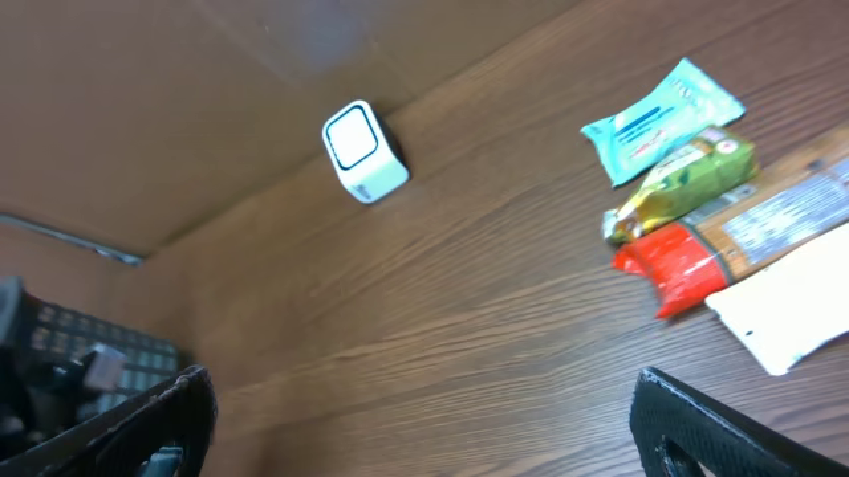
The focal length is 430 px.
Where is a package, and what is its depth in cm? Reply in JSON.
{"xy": [711, 164], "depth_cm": 37.4}
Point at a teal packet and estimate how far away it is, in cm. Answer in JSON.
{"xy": [687, 105], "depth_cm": 43.4}
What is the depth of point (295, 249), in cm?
71.8
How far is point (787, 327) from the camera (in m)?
0.323
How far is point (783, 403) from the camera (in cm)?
32.9
